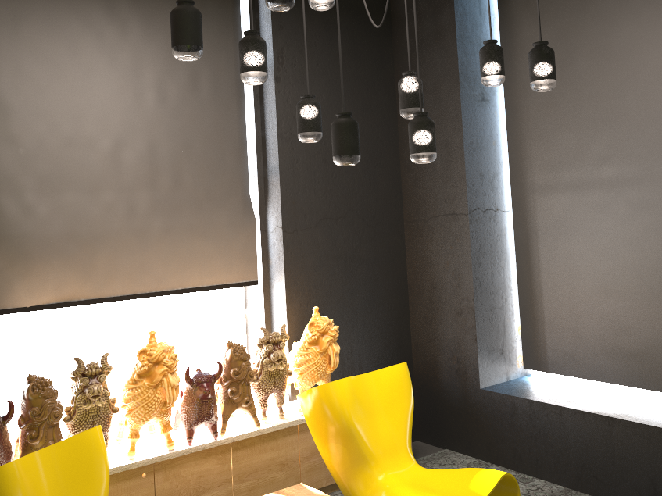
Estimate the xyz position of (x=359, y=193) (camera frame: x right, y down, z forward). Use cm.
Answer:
(22, -41, 513)

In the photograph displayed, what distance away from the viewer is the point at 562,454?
172 inches

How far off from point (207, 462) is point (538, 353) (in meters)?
2.40

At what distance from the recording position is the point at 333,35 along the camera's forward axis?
16.4 feet

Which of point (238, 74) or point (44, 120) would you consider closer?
point (44, 120)

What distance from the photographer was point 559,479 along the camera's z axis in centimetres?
439

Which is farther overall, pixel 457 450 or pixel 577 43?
pixel 457 450

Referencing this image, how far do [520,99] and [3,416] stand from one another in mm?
3765

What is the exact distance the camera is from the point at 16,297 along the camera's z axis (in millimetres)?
3975

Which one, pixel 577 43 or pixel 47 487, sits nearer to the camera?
pixel 47 487

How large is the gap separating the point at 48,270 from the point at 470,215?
9.02 feet

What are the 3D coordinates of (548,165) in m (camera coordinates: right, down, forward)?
(1.51, -0.57, 4.75)

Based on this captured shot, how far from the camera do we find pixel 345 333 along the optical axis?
505 cm

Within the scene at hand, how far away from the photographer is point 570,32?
4501 millimetres

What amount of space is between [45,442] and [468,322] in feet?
9.11

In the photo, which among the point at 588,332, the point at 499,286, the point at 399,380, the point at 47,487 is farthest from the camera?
the point at 499,286

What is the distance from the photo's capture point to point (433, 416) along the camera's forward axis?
17.3ft

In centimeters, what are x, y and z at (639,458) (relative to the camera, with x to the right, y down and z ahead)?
(171, 116, 393)

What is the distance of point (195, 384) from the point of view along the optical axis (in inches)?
153

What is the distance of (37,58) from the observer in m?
4.00

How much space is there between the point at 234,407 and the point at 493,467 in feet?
6.13

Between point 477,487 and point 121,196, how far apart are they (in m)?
2.64

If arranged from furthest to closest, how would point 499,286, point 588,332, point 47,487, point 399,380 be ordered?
point 499,286 → point 588,332 → point 399,380 → point 47,487
